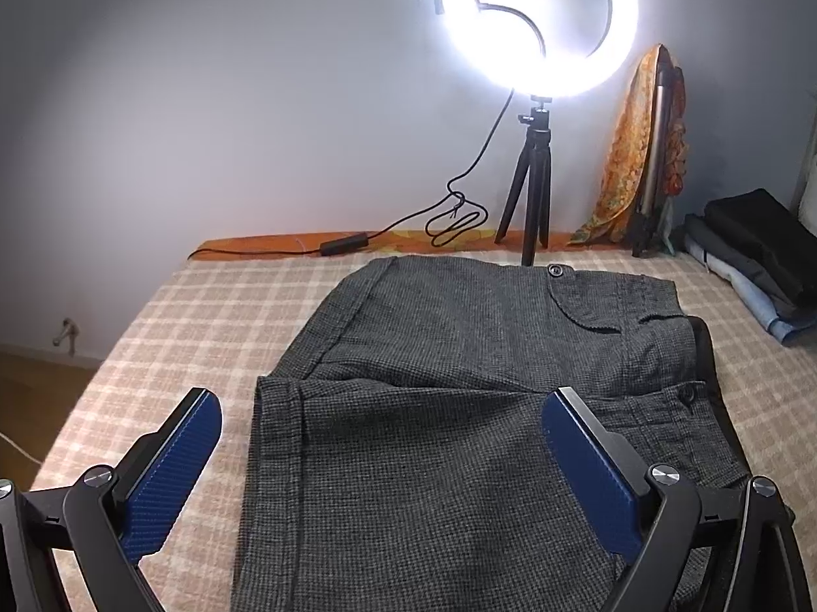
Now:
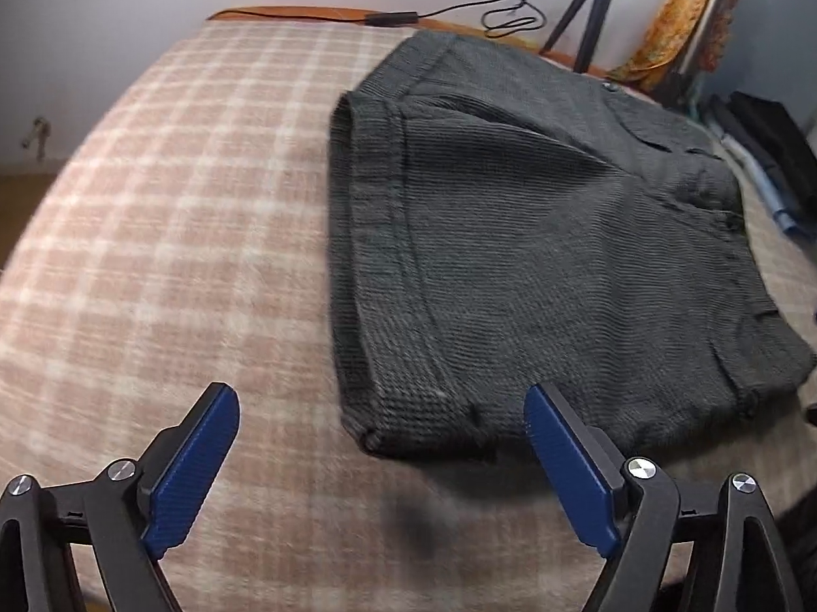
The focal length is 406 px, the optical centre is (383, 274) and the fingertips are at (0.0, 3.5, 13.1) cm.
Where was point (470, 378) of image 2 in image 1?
out of view
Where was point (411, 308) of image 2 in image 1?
[281, 572]
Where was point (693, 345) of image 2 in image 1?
[581, 577]
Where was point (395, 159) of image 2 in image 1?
[294, 439]
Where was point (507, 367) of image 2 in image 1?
out of view
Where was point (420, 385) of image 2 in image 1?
out of view
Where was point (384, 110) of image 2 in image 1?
[287, 394]
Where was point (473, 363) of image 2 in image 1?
out of view
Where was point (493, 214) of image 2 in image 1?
[381, 478]
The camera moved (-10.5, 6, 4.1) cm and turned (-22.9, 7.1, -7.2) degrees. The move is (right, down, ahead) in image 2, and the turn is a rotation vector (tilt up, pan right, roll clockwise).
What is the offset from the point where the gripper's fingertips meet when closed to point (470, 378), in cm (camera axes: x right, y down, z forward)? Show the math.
In image 1: out of view, so can't triangulate
Estimated depth ≈ 14.1 cm
Right of the camera ≈ 3.1 cm
Down from the camera ≈ 3.8 cm
From the fingertips = (right, down, depth) − fingertips = (3.1, 3.8, 14.1) − (0.0, 3.5, 13.1) = (3.1, 0.3, 1.0) cm
Between the fingers? maybe
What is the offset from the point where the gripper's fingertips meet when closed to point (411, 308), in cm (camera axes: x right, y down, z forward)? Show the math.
In image 1: (281, 572)
Lens distortion: too large to triangulate
Estimated depth ≈ 16.4 cm
Right of the camera = (x − centre x) × depth / focal length = (411 − 383) × 16.4 / 406 = 1.1 cm
Down from the camera = (y − centre y) × depth / focal length = (308 − 274) × 16.4 / 406 = 1.4 cm
From the fingertips = (right, down, depth) − fingertips = (1.1, 1.4, 16.4) − (0.0, 3.5, 13.1) = (1.1, -2.1, 3.3) cm
Between the fingers? no
